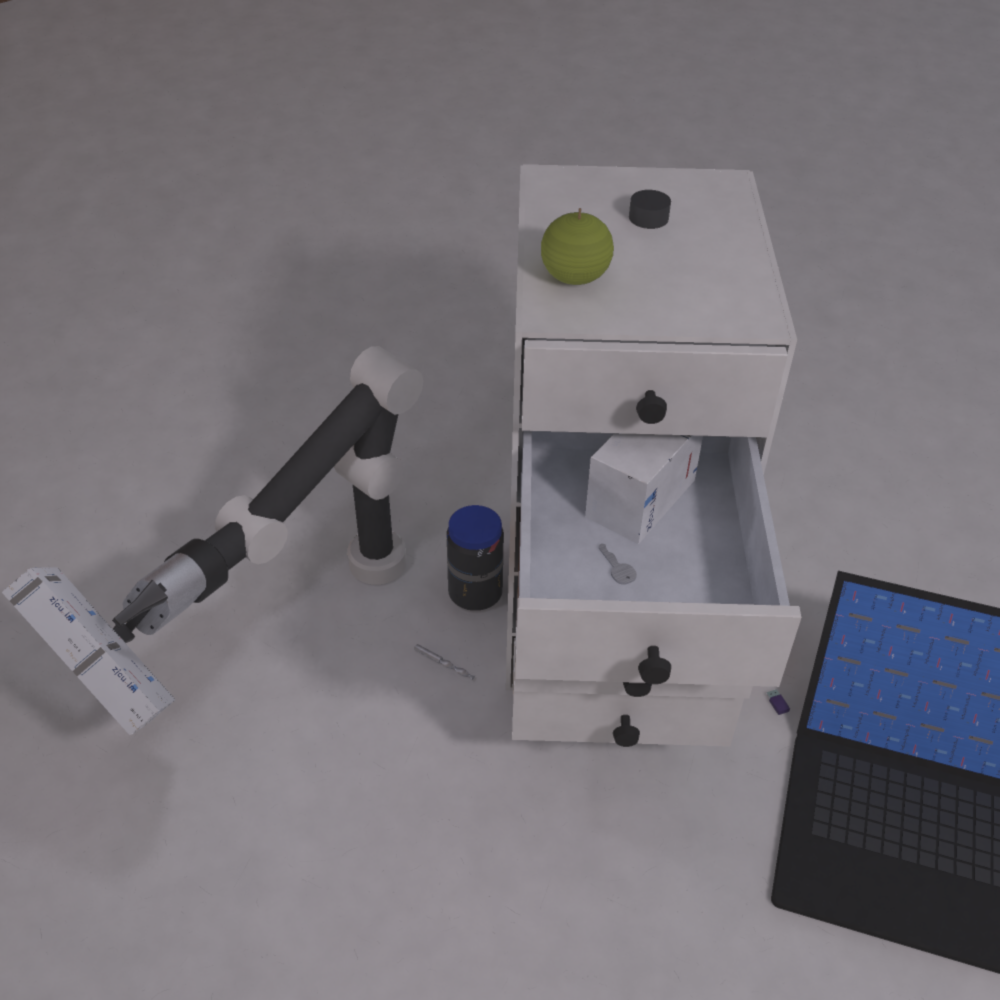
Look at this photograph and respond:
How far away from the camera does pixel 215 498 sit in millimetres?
1591

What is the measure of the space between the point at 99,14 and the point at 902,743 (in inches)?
101.42

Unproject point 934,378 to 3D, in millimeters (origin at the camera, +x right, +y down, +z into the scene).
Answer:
(702, -196, 1805)

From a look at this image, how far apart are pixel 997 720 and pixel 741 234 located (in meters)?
0.621

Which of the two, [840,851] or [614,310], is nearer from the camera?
[614,310]

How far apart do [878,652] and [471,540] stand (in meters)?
0.490

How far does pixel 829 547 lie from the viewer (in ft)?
5.049

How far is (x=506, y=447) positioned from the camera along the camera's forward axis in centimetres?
167.5

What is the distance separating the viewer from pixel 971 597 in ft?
4.850

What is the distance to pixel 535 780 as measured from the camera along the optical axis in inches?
50.25

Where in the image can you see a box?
(639, 480)

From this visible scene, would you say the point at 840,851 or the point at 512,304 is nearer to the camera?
the point at 840,851

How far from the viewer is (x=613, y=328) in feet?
3.247

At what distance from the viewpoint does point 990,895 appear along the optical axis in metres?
1.173

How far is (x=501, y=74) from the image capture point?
257.7 cm

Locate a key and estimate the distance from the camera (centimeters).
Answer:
(619,568), 106.5 centimeters

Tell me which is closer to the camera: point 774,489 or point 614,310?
point 614,310

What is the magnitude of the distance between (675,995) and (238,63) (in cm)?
226.2

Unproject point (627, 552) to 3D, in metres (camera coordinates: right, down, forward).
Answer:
(0.124, 0.051, 1.084)
